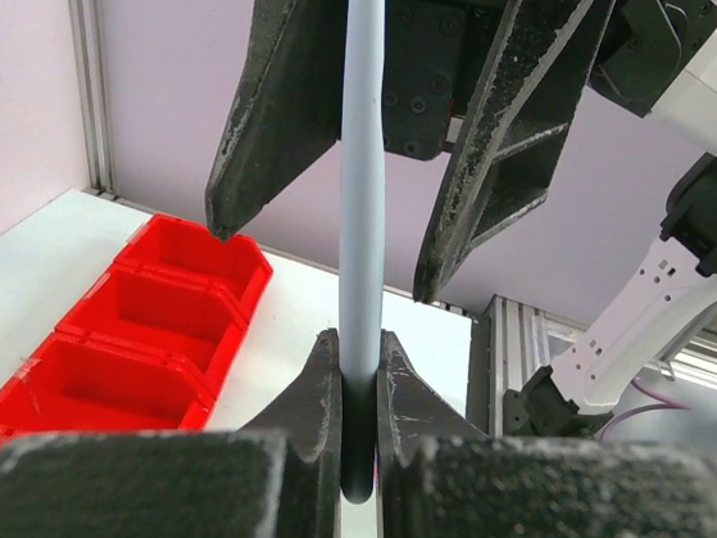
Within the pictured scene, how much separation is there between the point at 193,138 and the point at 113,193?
0.209 m

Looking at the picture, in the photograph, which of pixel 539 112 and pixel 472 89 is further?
pixel 472 89

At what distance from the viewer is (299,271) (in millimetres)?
808

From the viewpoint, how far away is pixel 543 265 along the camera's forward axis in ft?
2.691

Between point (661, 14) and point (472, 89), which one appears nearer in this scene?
point (472, 89)

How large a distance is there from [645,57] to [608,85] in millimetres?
20

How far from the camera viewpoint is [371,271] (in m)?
0.107

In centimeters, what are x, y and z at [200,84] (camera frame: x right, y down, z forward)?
(-24.2, -28.3, 76.9)

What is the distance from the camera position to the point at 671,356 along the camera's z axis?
81.6 centimetres

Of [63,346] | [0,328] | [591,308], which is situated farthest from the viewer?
[591,308]

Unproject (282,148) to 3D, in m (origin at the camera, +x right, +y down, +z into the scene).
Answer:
(-0.021, -0.034, 0.142)

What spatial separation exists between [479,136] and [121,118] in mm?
861

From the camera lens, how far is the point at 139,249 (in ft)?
2.171

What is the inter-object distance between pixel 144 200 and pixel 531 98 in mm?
892

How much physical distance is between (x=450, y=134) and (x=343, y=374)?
0.107 metres

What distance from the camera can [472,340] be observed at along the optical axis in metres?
0.798

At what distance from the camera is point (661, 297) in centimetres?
43.5

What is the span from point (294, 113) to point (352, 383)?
81mm

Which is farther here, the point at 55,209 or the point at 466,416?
the point at 55,209

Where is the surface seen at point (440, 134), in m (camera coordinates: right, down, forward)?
(0.028, -0.046, 0.172)

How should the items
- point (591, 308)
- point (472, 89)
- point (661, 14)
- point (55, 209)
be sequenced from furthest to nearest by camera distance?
1. point (591, 308)
2. point (55, 209)
3. point (661, 14)
4. point (472, 89)

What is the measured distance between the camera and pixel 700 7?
233 mm

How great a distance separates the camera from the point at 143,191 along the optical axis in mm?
907
